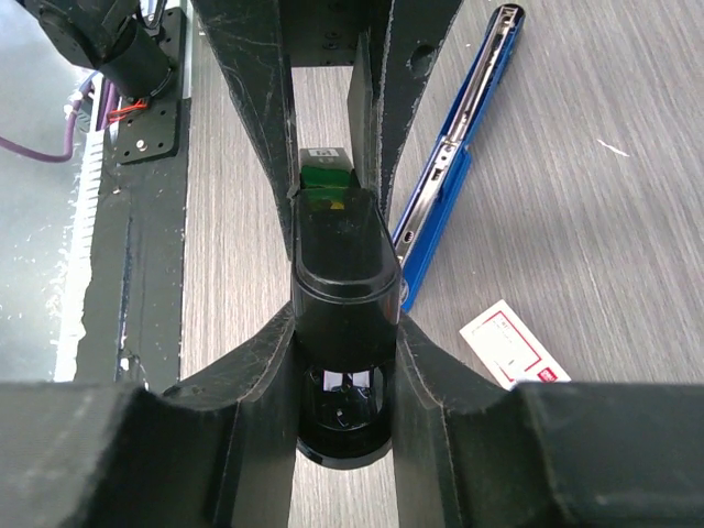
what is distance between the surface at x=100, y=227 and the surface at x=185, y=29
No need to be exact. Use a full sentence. From the surface at x=100, y=227 to the surface at x=185, y=29 it is 249 mm.
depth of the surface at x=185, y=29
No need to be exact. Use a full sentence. The photo places the surface at x=185, y=29 at a depth of 490 mm.
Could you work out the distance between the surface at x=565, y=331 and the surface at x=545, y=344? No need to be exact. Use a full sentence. The vector from the surface at x=565, y=331 to the surface at x=545, y=344 has a length of 17 mm.
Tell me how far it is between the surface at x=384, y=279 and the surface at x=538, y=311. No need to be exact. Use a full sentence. The vector from the surface at x=384, y=279 to the surface at x=538, y=311 has a length of 244 mm.
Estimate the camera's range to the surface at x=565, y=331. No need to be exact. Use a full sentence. The z-distance from the camera to the surface at x=565, y=331 is 300 mm.
